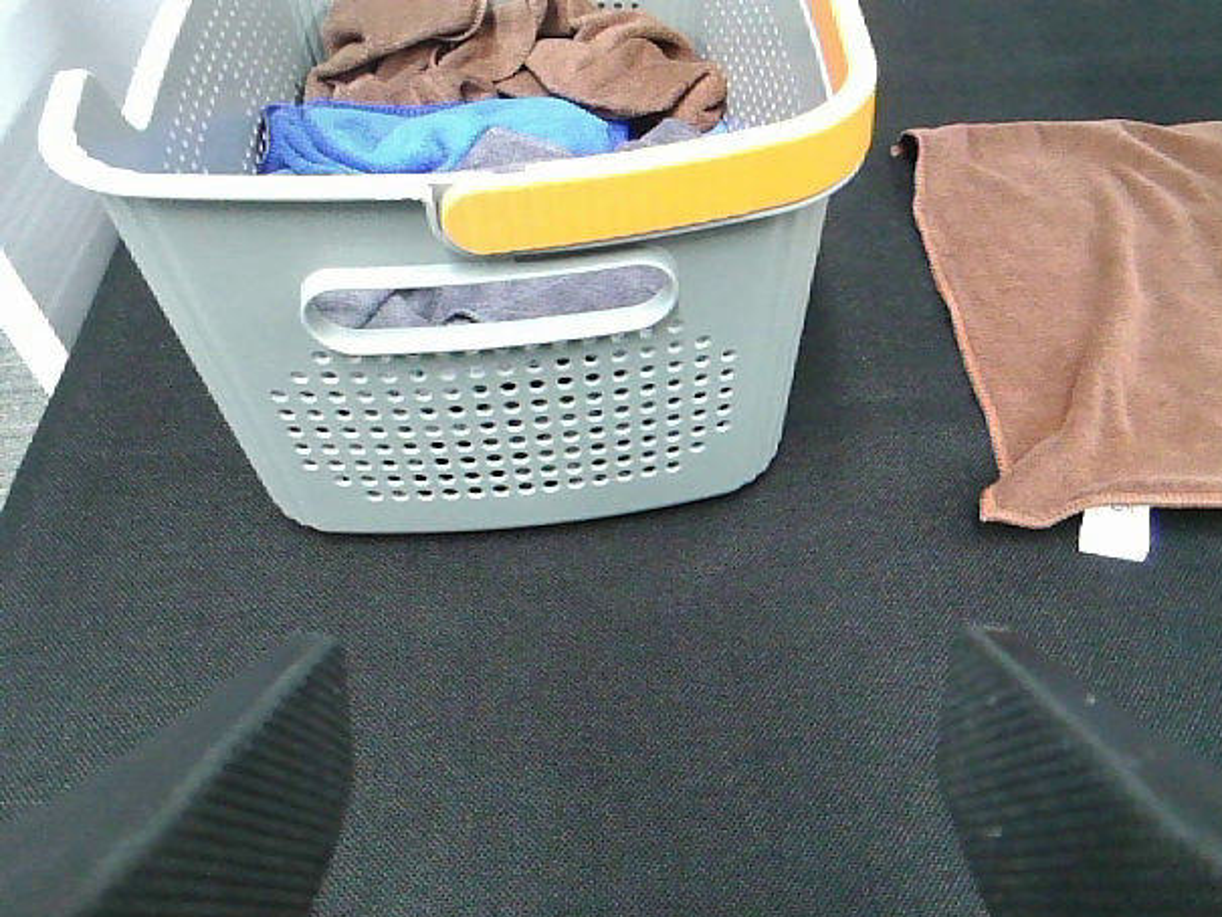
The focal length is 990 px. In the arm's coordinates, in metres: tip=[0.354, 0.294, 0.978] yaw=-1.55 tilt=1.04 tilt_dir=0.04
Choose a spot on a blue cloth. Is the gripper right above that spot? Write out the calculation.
Blue cloth: pixel (404, 138)
Going straight down, the gripper lands: below the image
Error right in the image ~ -0.116 m
Error up in the image ~ 0.370 m
Image right, in the arm's axes = (cos(yaw), sin(yaw)) = (cos(-1.55), sin(-1.55)) = (0.021, -1.000)
Image up, in the arm's axes = (-sin(yaw), cos(yaw)) = (1.000, 0.021)
Move = error right * image right + error up * image up = -0.116 * (0.021, -1.000) + 0.370 * (1.000, 0.021) = (0.368, 0.124) m
Target = tip + move = (0.354, 0.294) + (0.368, 0.124) = (0.722, 0.418) m
Distance to move = sqrt(0.368**2 + 0.124**2) = 0.388 m
Lined up (within 0.02 m)? 0.388 >= 0.02, so no
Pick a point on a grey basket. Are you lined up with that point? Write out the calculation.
Grey basket: pixel (505, 425)
Going straight down, the gripper lands: below the image
Error right in the image ~ -0.051 m
Error up in the image ~ 0.188 m
Image right, in the arm's axes = (cos(yaw), sin(yaw)) = (cos(-1.55), sin(-1.55)) = (0.021, -1.000)
Image up, in the arm's axes = (-sin(yaw), cos(yaw)) = (1.000, 0.021)
Move = error right * image right + error up * image up = -0.051 * (0.021, -1.000) + 0.188 * (1.000, 0.021) = (0.187, 0.055) m
Target = tip + move = (0.354, 0.294) + (0.187, 0.055) = (0.541, 0.349) m
Distance to move = sqrt(0.187**2 + 0.055**2) = 0.195 m
Lined up (within 0.02 m)? 0.195 >= 0.02, so no
